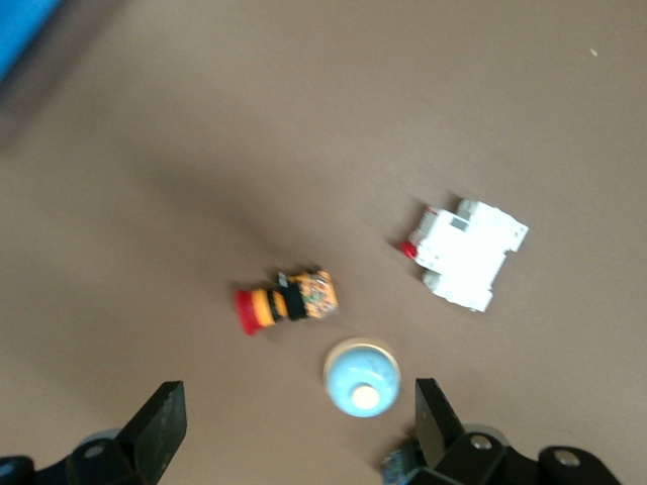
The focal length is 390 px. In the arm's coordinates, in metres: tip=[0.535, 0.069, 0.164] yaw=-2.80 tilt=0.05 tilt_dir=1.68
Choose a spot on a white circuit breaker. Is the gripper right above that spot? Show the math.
White circuit breaker: at (463, 247)
Spot straight below the gripper: (312, 290)
Error right in the picture ≈ 0.114 m
Error up in the picture ≈ 0.034 m
Picture right, in the arm's axes = (cos(yaw), sin(yaw)) = (cos(-2.80), sin(-2.80)) = (-0.942, -0.335)
Picture up, in the arm's axes = (-sin(yaw), cos(yaw)) = (0.335, -0.942)
Move = error right × picture right + error up × picture up = 0.114 × (-0.942, -0.335) + 0.034 × (0.335, -0.942) = (-0.096, -0.070) m
Goal = tip + move = (0.535, 0.069) + (-0.096, -0.070) = (0.439, -0.001) m
Length of the move = √((-0.096)² + (-0.070)²) = 0.119 m
Lined up (within 0.02 m)? 0.119 ≥ 0.02, so no
